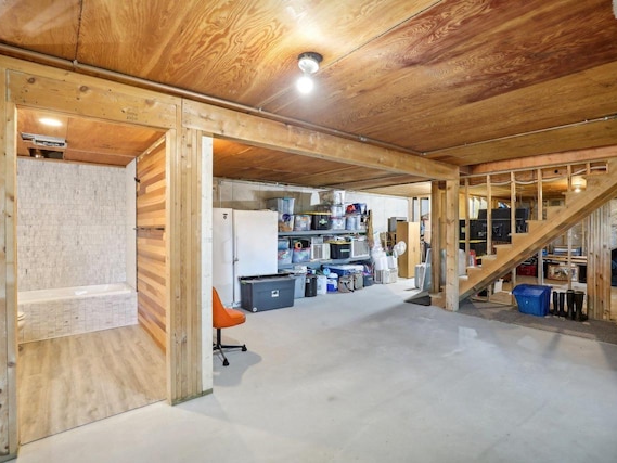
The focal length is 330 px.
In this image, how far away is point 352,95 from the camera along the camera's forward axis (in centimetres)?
250

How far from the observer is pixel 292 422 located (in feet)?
7.41

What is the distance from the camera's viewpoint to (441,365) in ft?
10.3

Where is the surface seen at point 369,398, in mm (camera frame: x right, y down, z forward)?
(482, 1318, 2563)

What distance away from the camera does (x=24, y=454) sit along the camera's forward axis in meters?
1.98

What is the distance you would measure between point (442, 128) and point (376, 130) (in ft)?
2.20

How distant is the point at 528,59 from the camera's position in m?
1.94

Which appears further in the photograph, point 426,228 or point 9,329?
point 426,228

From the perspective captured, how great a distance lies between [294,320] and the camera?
15.7 feet

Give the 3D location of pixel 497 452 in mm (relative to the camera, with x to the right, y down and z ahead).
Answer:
(1130, 1322, 1921)

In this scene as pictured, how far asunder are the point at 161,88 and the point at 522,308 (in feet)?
18.7

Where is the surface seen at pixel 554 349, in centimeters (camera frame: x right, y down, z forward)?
(275, 132, 356)

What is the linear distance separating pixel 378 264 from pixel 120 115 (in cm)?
642

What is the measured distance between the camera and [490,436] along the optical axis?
2.07m

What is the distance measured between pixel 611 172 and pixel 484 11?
3.82m

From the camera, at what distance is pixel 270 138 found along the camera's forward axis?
3.00 metres

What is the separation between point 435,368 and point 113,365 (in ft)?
10.2

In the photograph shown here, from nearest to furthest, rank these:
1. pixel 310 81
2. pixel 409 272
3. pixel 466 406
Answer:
pixel 310 81 → pixel 466 406 → pixel 409 272

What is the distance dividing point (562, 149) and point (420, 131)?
233 cm

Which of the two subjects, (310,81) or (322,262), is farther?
(322,262)

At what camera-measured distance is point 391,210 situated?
9277mm

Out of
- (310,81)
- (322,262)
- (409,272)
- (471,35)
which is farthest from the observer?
(409,272)
